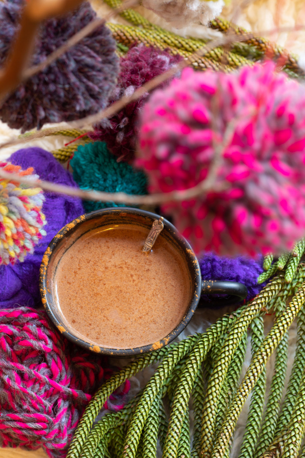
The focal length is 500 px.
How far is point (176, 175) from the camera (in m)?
0.161
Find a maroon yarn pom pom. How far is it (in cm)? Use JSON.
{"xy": [126, 85], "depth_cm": 27.5}
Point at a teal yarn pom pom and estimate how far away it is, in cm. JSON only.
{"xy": [105, 174], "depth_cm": 31.3}
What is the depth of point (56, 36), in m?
0.222
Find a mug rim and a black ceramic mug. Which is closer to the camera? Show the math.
Mug rim: pixel (101, 348), depth ≈ 26.7 cm
Black ceramic mug: pixel (107, 220), depth ≈ 30.0 cm
Compare the depths: 26.7 < 30.0
Answer: mug rim
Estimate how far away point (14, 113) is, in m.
0.230
